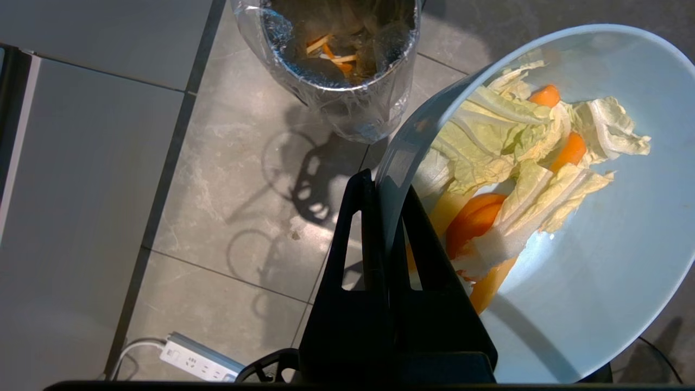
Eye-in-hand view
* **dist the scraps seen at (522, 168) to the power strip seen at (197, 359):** 88.1 centimetres
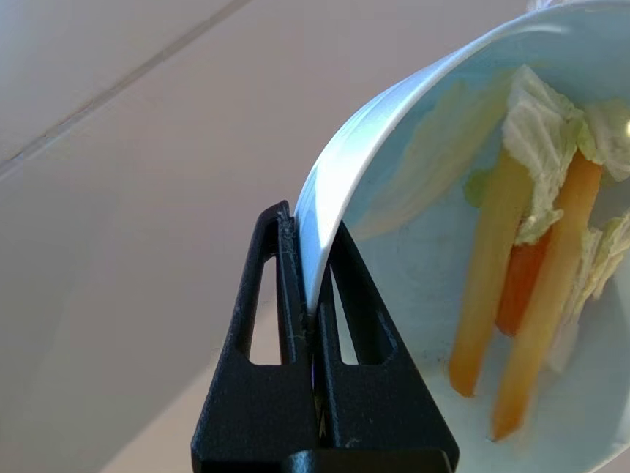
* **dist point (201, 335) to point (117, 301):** 6.3 centimetres
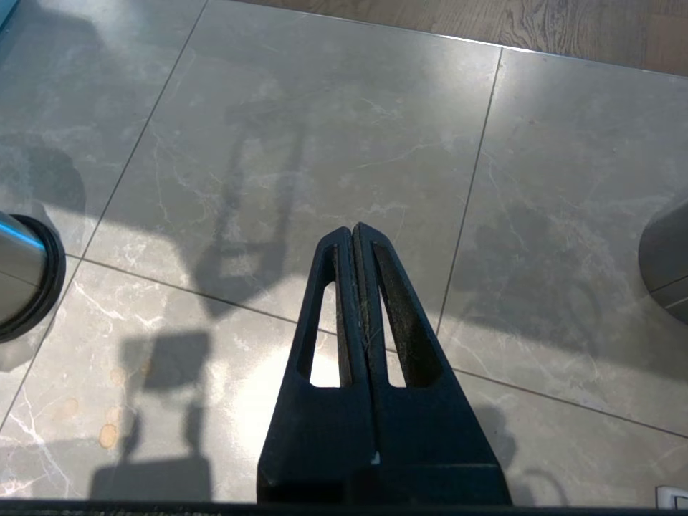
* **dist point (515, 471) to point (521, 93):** 60.8 centimetres
